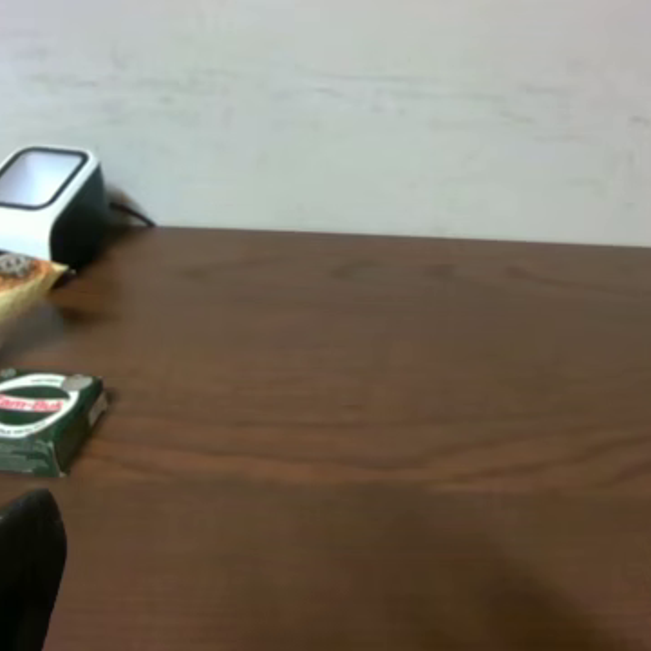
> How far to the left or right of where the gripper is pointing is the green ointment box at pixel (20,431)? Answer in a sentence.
To be in line with the green ointment box at pixel (20,431), the fingertips should slide 17.7 centimetres left.
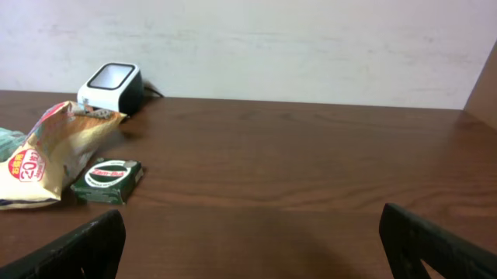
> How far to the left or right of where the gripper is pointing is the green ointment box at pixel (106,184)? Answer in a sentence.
To be in line with the green ointment box at pixel (106,184), the fingertips should slide 17.7 centimetres left.
